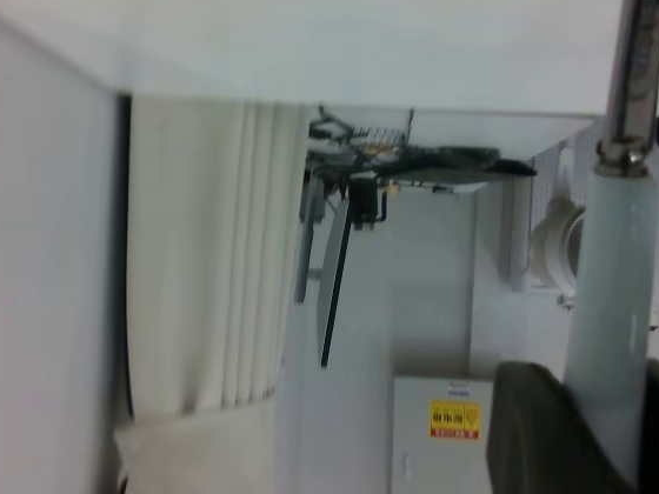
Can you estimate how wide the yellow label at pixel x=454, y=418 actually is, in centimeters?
16.4 cm.
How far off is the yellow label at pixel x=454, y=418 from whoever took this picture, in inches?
94.3 in.
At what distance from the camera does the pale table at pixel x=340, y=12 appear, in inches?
16.6 in.
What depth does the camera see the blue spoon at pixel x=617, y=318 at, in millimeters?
113 mm.
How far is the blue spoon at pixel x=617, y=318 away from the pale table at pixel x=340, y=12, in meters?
0.337 m.
